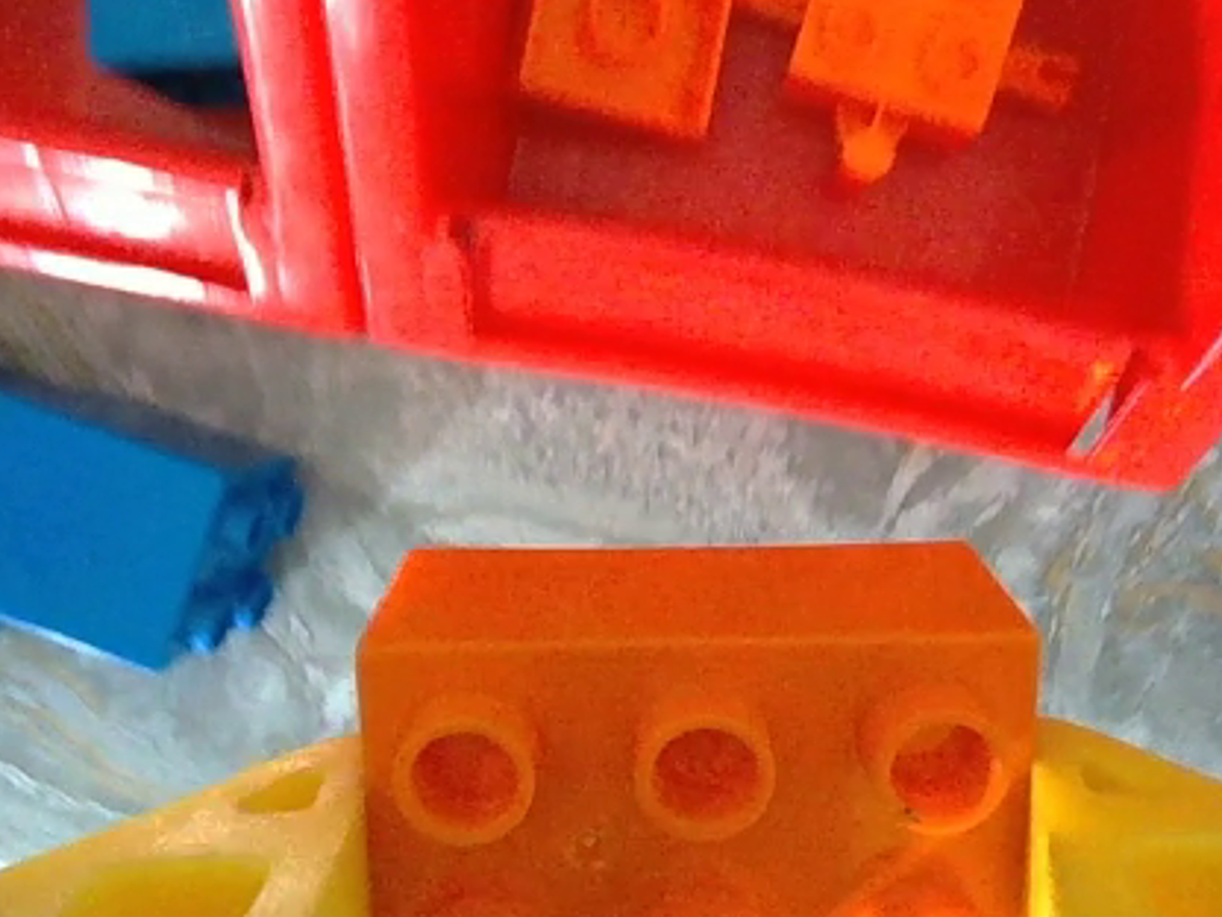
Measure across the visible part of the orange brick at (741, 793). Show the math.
Real size ≈ 4.6 cm
Endpoints: (370, 799), (1028, 790)
Apparent size = sqrt((1028 - 370)^2 + (799 - 790)^2) = 658 px
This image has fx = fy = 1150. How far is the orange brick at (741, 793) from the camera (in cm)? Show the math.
Distance from the camera = focal length * real size / apparent size = 1150 * 4.6 / 658 = 8.0 cm
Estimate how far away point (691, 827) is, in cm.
8.0
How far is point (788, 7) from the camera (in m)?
0.19
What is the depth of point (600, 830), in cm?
8.2
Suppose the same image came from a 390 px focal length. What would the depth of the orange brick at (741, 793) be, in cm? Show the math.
Distance from the camera = focal length * real size / apparent size = 390 * 4.6 / 658 = 2.7 cm
